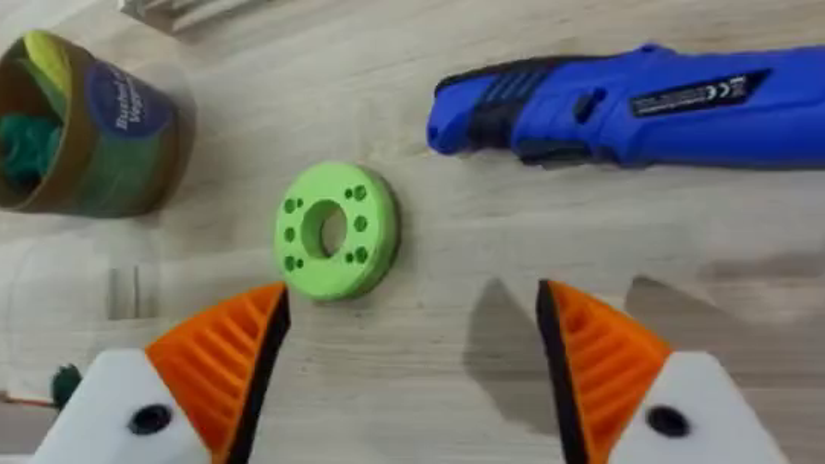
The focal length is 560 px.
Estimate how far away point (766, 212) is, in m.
0.25
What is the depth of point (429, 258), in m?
0.34
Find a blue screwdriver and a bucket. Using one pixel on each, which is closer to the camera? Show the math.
Blue screwdriver: at (664, 99), depth ≈ 23.4 cm
Bucket: at (75, 130), depth ≈ 38.5 cm
Compare the depths: 23.4 < 38.5
Closer to the camera: blue screwdriver
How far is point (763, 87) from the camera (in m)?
0.21
